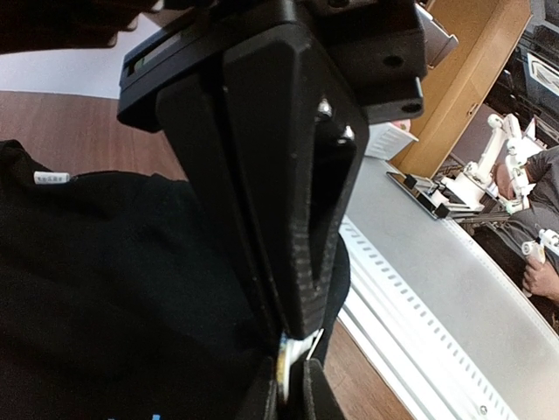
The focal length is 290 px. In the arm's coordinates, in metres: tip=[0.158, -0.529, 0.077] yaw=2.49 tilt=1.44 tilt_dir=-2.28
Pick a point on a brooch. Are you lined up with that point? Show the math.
Brooch: at (282, 366)
Going straight down, the gripper lands at: (240, 418)
Offset right in the image ≈ -0.009 m, after correcting for the viewing angle (in raw pixels, the point is right of the landing spot)
Offset up in the image ≈ -0.007 m, after correcting for the viewing angle (in raw pixels, the point is above the landing spot)
Image right, in the arm's axes = (cos(yaw), sin(yaw)) = (cos(2.49), sin(2.49)) = (-0.795, 0.606)
Image up, in the arm's axes = (-sin(yaw), cos(yaw)) = (-0.606, -0.795)
Move = offset right * image right + offset up * image up = -0.009 * (-0.795, 0.606) + (-0.007) * (-0.606, -0.795) = (0.011, 0.000) m
New position = tip + move = (0.158, -0.529) + (0.011, 0.000) = (0.169, -0.529) m
Distance to move = sqrt(0.011^2 + 0.000^2) = 0.011 m
Lined up (within 0.02 m)? 0.011 < 0.02, so yes
